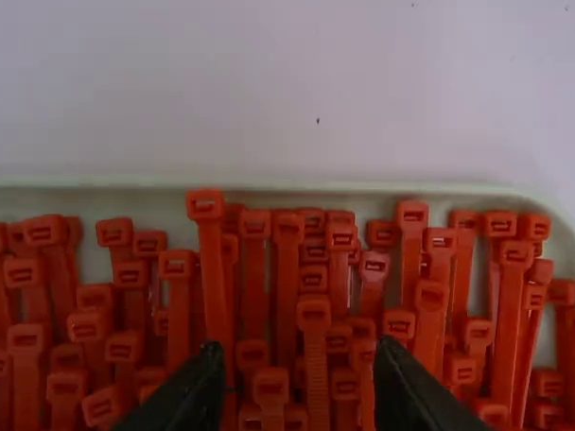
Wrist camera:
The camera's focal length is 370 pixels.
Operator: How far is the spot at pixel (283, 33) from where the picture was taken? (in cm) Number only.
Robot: 12.8
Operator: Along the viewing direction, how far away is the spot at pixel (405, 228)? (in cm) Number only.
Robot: 11.1
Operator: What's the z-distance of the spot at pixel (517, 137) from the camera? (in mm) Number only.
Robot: 133
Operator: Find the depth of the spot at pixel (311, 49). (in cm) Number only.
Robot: 12.8
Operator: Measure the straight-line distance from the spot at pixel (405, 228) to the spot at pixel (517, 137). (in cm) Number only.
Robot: 6.3
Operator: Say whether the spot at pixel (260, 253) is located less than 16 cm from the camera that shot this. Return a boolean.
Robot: True
